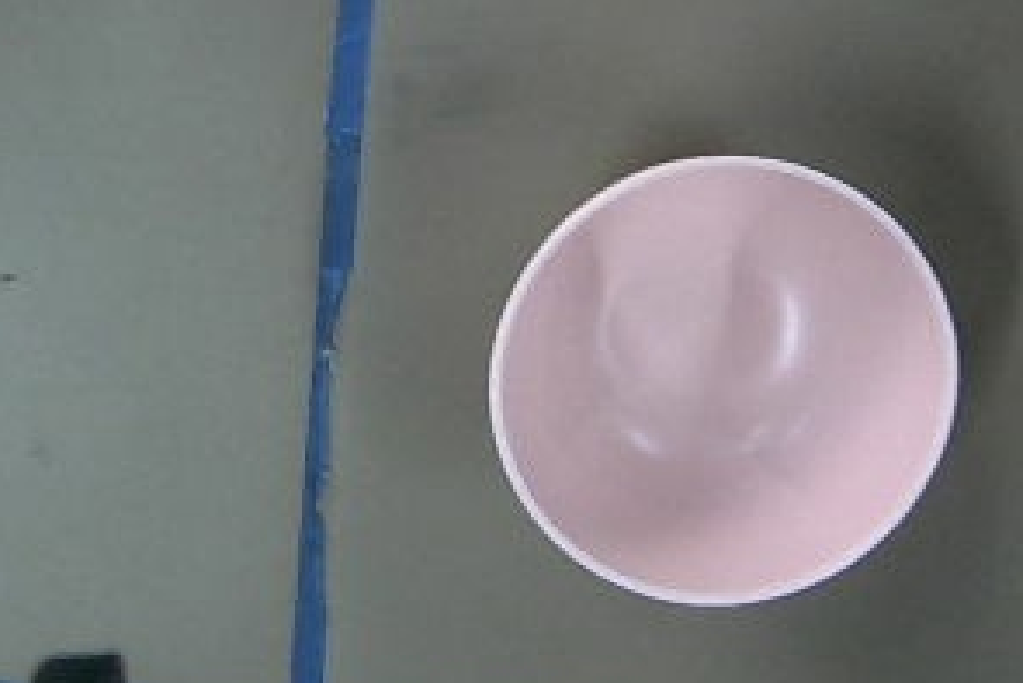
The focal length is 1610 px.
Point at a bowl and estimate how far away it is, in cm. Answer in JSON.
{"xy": [726, 379], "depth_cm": 46.4}
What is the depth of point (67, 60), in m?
0.446
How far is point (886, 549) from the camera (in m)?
0.479
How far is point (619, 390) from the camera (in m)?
0.462
